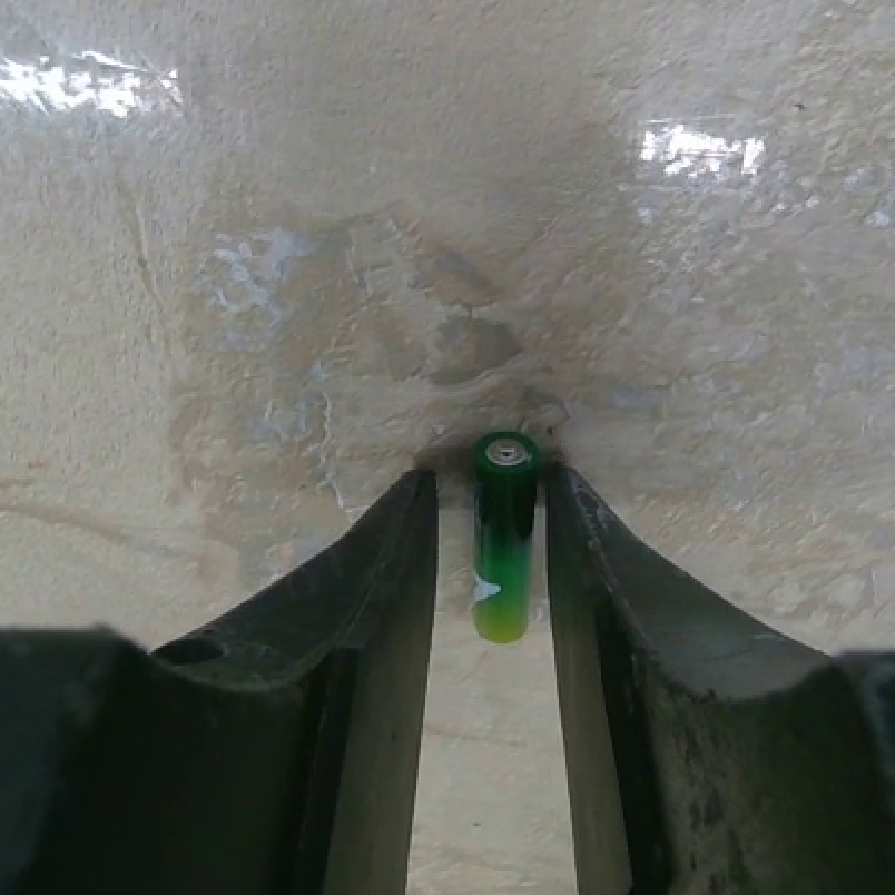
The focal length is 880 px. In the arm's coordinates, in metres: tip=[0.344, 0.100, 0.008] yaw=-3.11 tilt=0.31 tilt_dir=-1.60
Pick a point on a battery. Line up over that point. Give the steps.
Battery: pixel (508, 457)
Going straight down, the gripper lands at: (485, 481)
Offset right in the picture ≈ 0.004 m
Offset up in the picture ≈ 0.008 m
Picture right, in the arm's axes = (cos(yaw), sin(yaw)) = (cos(-3.11), sin(-3.11)) = (-1.000, -0.032)
Picture up, in the arm's axes = (-sin(yaw), cos(yaw)) = (0.032, -1.000)
Move = offset right * picture right + offset up * picture up = 0.004 * (-1.000, -0.032) + 0.008 * (0.032, -1.000) = (-0.004, -0.008) m
Goal = tip + move = (0.344, 0.100) + (-0.004, -0.008) = (0.340, 0.092) m
Distance to move = sqrt((-0.004)^2 + (-0.008)^2) = 0.009 m
Lined up to begin with (within 0.02 m)? 0.009 < 0.02, so yes
